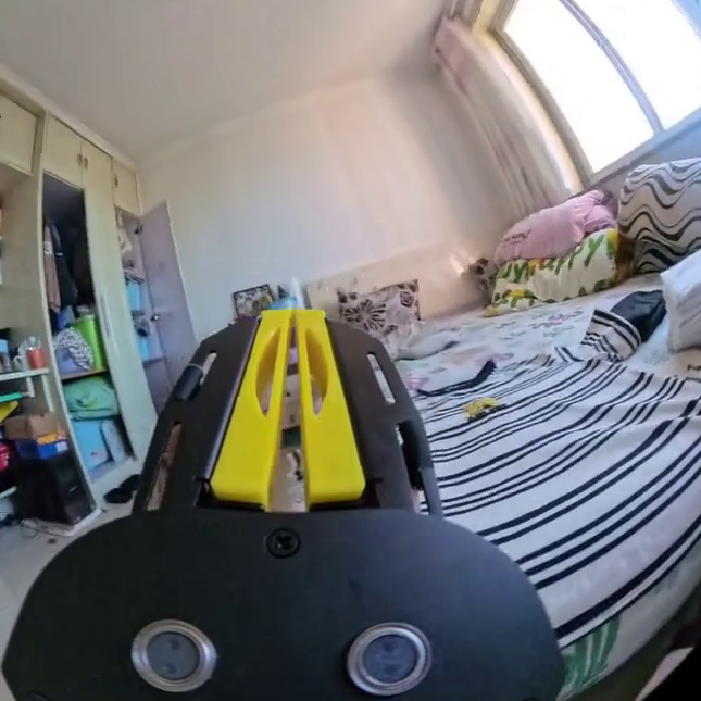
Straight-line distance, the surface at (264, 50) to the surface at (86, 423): 341.7 centimeters.
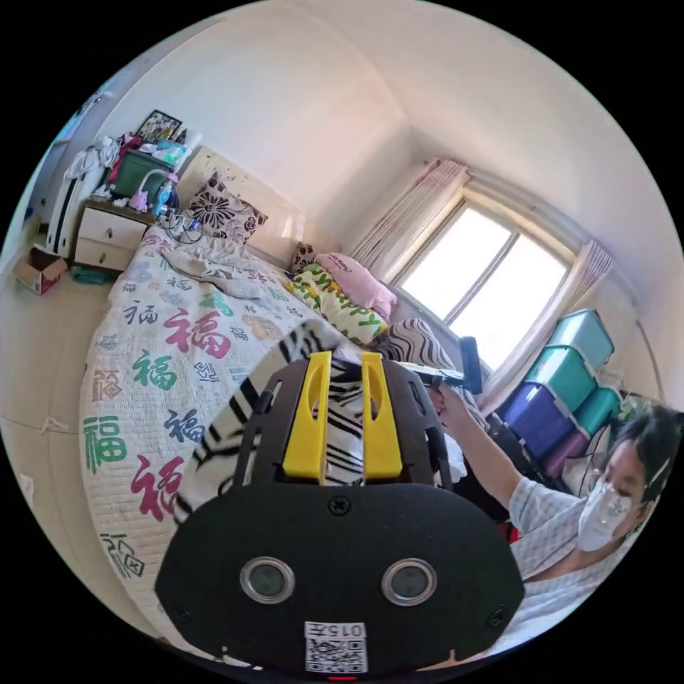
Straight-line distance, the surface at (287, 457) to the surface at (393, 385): 5.7 centimeters.
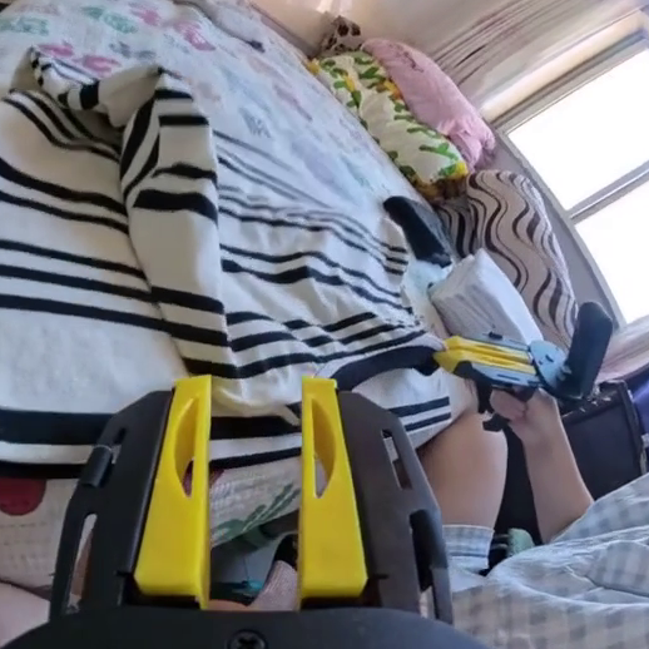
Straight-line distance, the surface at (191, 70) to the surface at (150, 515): 66.8 centimeters.
